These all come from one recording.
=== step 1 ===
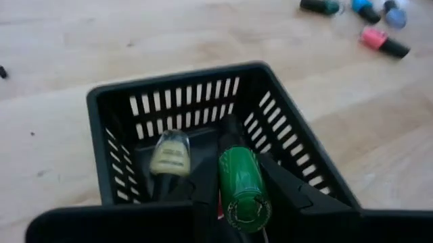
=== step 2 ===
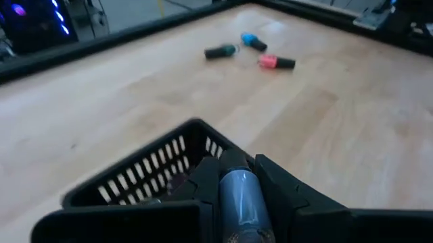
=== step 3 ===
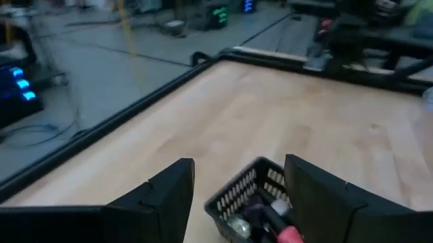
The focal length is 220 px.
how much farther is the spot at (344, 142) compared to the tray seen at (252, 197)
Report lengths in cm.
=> 12.2 cm.
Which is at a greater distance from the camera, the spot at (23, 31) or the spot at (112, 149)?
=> The spot at (23, 31).
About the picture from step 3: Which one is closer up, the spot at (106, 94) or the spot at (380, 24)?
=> The spot at (380, 24).
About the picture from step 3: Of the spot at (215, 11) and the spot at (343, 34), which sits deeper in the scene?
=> The spot at (215, 11).
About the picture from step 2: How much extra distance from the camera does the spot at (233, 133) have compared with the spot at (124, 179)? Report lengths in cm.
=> 9.7 cm.
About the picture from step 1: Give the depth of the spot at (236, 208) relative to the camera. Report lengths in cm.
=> 7.5 cm.
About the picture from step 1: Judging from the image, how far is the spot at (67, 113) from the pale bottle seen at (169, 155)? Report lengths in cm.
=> 8.7 cm.
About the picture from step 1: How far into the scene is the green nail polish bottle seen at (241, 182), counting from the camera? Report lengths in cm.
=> 7.8 cm.
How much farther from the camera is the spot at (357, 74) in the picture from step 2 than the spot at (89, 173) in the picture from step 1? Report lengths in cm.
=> 23.0 cm.
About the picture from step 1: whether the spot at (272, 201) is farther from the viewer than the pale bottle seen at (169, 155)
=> No.
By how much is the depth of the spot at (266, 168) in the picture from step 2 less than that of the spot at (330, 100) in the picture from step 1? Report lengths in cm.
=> 13.6 cm.
